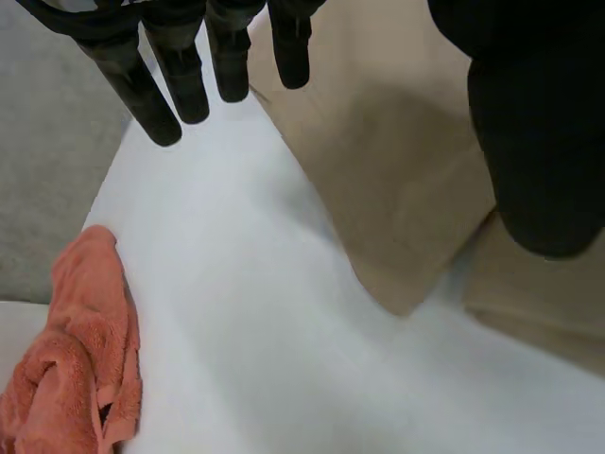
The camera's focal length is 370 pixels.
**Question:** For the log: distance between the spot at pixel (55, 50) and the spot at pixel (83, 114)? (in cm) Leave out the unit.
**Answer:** 8

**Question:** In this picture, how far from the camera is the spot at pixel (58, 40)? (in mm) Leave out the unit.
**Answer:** 446

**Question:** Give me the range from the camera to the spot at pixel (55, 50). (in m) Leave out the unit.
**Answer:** 0.45

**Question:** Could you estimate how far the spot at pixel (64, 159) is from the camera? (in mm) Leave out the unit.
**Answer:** 506

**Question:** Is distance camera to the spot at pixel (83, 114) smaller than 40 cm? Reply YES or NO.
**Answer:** NO.

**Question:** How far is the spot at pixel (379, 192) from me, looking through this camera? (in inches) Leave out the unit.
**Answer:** 9

